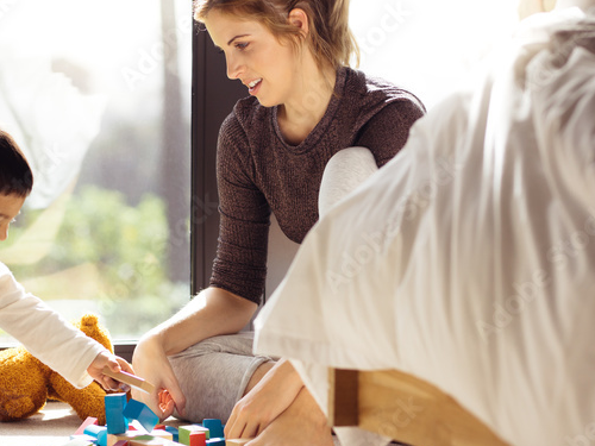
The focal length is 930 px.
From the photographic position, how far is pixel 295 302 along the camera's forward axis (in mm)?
1072

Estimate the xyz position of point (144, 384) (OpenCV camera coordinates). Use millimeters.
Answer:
(-296, 313, 1772)

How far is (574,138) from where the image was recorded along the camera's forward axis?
81 cm

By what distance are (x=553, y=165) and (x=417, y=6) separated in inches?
69.0

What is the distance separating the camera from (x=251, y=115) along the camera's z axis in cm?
194

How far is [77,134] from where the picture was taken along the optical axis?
2.27 meters

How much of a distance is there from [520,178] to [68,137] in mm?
1617

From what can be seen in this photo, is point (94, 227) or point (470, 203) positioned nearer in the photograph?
point (470, 203)

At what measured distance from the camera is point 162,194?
235 centimetres

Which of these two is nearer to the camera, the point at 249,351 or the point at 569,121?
the point at 569,121

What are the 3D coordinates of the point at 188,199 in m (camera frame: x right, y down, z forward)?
(-0.28, -0.06, 2.37)

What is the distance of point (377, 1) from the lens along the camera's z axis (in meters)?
2.47

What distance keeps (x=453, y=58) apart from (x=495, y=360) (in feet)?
6.09

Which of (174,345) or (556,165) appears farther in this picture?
(174,345)

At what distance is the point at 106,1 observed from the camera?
7.50 ft

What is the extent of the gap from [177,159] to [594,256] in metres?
1.72

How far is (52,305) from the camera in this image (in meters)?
2.24

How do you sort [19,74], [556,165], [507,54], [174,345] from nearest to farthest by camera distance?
[556,165] → [507,54] → [174,345] → [19,74]

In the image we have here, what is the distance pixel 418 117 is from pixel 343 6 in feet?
0.96

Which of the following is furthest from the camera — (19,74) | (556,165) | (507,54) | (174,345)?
(19,74)

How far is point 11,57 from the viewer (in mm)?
2208

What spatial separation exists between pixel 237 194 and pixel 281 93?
273 millimetres

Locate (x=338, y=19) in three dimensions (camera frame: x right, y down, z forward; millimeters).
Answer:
(80, -402, 1856)
